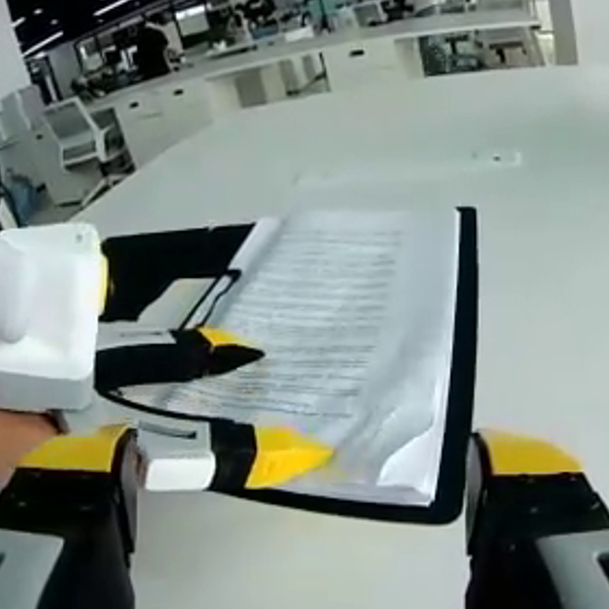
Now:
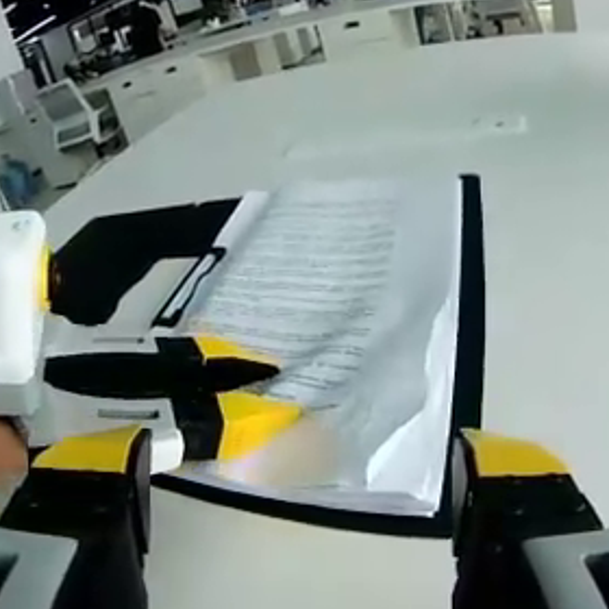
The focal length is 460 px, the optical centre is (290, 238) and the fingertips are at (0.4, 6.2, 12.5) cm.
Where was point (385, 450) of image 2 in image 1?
[393, 456]
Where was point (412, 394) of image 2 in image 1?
[415, 405]
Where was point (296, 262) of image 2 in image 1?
[306, 284]
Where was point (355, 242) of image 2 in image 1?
[361, 268]
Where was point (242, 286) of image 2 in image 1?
[256, 304]
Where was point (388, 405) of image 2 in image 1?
[394, 415]
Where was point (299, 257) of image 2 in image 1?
[308, 280]
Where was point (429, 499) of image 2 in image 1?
[427, 490]
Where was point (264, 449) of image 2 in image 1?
[285, 452]
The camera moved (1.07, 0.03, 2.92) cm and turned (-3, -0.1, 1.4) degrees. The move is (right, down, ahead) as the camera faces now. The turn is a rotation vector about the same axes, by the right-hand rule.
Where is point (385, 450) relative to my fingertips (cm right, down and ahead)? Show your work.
In image 1: (393, 456)
Lens distortion: too large to triangulate
Depth by eye ~ 18.5 cm
Right of the camera ~ 4.2 cm
Down from the camera ~ 9.4 cm
From the fingertips = (right, down, depth) - fingertips = (4.2, 9.4, 18.5) - (0.4, 6.2, 12.5) = (3.8, 3.2, 6.0) cm
Is that point where the fingertips would close? no
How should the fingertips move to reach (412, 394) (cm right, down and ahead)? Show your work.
In image 1: (415, 405)
Lens distortion: too large to triangulate
Depth by eye ~ 20.7 cm
Right of the camera ~ 5.9 cm
Down from the camera ~ 7.5 cm
From the fingertips = (right, down, depth) - fingertips = (5.9, 7.5, 20.7) - (0.4, 6.2, 12.5) = (5.5, 1.3, 8.2) cm
Is that point where the fingertips would close? no
